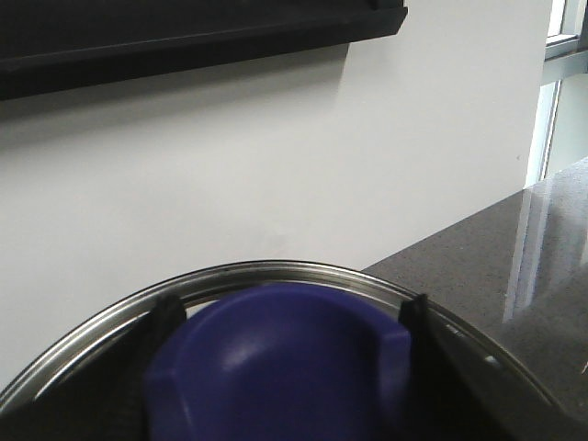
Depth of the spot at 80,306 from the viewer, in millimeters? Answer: 399
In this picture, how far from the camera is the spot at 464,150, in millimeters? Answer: 675
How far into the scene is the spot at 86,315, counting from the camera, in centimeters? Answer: 40.5
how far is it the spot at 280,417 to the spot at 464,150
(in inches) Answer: 26.0
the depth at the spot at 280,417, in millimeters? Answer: 76
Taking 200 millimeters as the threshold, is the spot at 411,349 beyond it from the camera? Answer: Nope
